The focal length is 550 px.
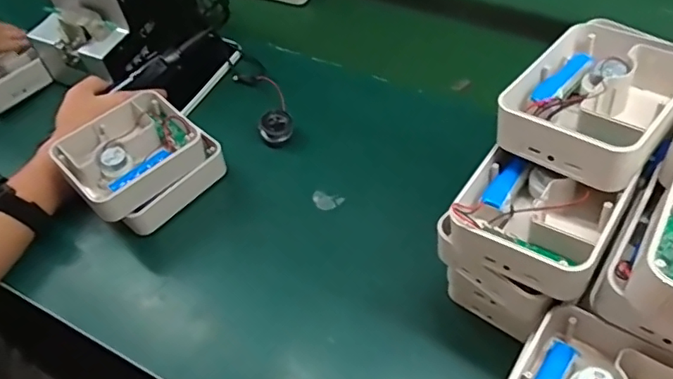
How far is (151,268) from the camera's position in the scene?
0.588 m

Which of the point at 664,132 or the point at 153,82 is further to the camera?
the point at 153,82

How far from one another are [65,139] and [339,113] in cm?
31.0

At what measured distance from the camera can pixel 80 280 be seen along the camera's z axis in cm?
58.0

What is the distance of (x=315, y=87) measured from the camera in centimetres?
69.6

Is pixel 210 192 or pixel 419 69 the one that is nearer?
pixel 210 192

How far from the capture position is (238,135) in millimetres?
657

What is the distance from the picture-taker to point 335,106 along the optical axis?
2.250ft

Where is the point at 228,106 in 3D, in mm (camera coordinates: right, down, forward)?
(-139, -108, 703)

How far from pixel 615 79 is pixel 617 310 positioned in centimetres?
16.1

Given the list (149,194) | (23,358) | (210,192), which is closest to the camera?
(149,194)

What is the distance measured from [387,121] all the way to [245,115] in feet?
0.586

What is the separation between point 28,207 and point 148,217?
0.125m

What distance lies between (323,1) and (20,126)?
48.8 cm

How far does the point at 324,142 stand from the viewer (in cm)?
64.4

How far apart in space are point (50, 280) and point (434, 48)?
1.811ft

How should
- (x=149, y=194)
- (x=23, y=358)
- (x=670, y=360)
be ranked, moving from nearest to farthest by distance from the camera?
(x=670, y=360), (x=149, y=194), (x=23, y=358)

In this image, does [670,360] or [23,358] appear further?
[23,358]

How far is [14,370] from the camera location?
2.233 feet

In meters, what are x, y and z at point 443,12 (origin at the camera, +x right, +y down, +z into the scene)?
(0.152, -0.253, 0.778)

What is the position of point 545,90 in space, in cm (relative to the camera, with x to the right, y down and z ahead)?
(15.6, -7.4, 40.6)

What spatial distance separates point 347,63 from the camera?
0.732 meters

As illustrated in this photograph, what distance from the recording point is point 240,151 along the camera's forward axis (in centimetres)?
64.1
